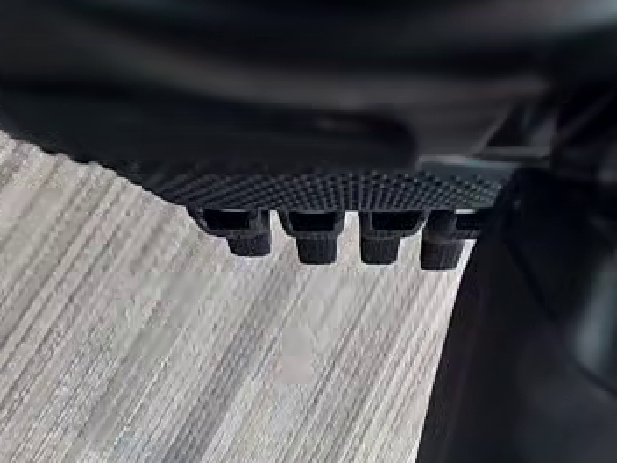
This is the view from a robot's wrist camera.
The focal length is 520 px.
What's the camera's distance to pixel column 398, row 232, in m?
=> 0.103 metres.
Looking at this photo, is pixel column 454, row 130 or pixel column 176, row 228 farther from where the picture was taken?
=> Pixel column 176, row 228.
Depth estimate for pixel column 85, row 353, please. In m, please.
=> 0.530 metres.
How far off is pixel column 398, row 232 from pixel column 97, row 218, in m?
=> 0.512 metres.
Now find how far pixel column 176, row 228 is from pixel column 332, row 402. In m, please.
=> 0.250 metres.
Work out how far pixel column 86, row 384 is from pixel column 454, row 130. In m, please.
=> 0.553 metres.
what is distance of pixel column 97, row 218 to the camera
In m, please.
=> 0.560 metres.
How far does the camera sit from pixel column 332, row 402, in m?
=> 0.562 metres.
